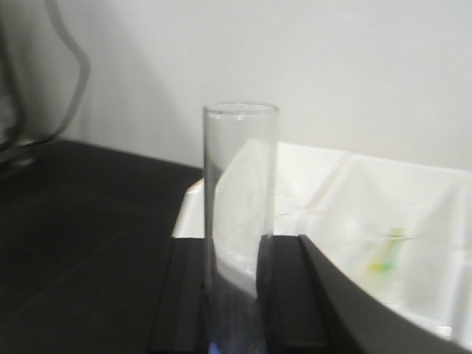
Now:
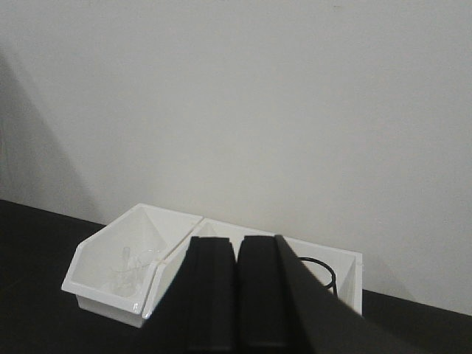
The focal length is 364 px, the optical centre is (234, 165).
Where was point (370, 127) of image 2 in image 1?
out of view
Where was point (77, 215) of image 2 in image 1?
[176, 159]
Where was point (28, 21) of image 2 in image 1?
out of view
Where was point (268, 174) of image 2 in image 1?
[450, 83]
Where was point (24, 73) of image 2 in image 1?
out of view
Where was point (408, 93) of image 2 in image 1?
out of view
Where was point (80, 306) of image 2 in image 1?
hidden
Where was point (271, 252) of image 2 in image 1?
on the gripper
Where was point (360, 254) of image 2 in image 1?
out of view
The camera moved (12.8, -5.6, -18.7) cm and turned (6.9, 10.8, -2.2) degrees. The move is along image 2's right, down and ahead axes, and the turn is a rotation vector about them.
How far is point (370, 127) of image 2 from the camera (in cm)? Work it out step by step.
In image 1: out of view, so can't triangulate
Depth ≈ 64.5 cm
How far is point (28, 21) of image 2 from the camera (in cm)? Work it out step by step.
In image 1: out of view, so can't triangulate
Depth ≈ 82.8 cm
